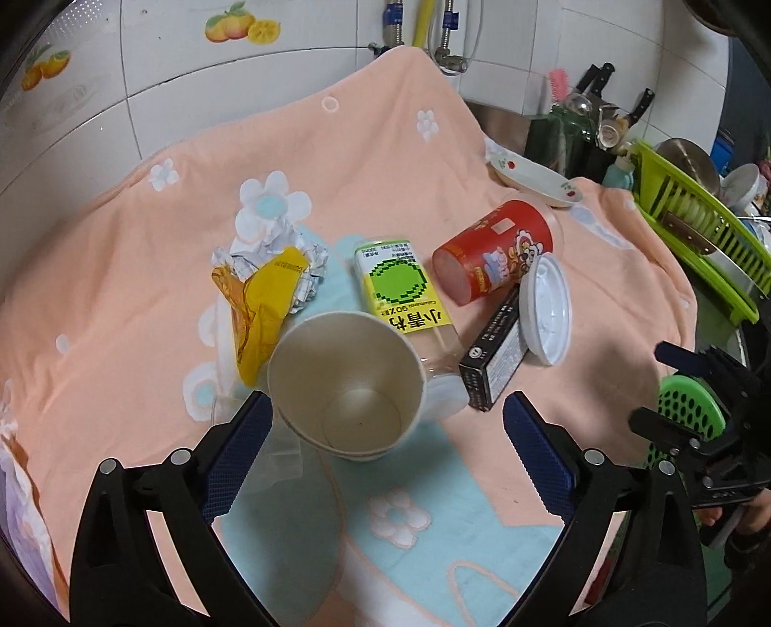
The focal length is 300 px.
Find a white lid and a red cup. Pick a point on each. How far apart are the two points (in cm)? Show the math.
White lid: pixel (544, 308), depth ≈ 22.9 cm
Red cup: pixel (496, 251), depth ≈ 23.6 cm
Difference across the image ≈ 6.4 cm
Depth difference = 23.6 - 22.9 = 0.7 cm
Total distance = √(difference across the image² + depth difference²) = √(6.4² + 0.7²) = 6.4 cm
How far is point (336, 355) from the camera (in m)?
0.165
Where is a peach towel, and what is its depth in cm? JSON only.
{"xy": [144, 289], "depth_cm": 23.8}
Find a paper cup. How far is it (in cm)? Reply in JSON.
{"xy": [344, 381], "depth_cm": 18.2}
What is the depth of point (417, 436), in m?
0.192
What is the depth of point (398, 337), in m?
0.141
